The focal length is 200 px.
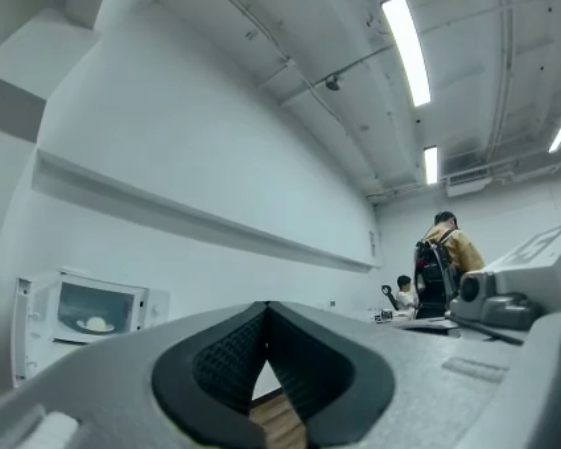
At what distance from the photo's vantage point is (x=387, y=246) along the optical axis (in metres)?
4.528

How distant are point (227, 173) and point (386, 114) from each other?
257.2 cm

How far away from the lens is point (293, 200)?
2.013 metres

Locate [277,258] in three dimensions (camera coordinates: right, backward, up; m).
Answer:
(-0.024, -1.880, -0.320)

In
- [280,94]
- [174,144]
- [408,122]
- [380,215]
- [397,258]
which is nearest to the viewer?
[174,144]

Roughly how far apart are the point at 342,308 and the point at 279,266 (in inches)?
61.38

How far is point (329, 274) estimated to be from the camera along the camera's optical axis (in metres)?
2.648

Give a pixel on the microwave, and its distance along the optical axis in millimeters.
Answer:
(95, 310), 563 millimeters

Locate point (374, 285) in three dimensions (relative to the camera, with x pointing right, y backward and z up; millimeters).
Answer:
(2045, -4113, -1363)

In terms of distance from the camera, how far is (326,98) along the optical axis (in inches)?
87.45

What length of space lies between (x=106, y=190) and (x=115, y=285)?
586mm

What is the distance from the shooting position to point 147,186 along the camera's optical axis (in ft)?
2.973

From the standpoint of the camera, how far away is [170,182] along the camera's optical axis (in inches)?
40.11

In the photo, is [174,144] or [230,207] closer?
[174,144]

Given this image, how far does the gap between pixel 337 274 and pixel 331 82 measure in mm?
2431

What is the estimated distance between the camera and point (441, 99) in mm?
2169

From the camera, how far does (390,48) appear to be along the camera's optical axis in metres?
1.398

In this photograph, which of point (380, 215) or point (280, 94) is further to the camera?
point (380, 215)
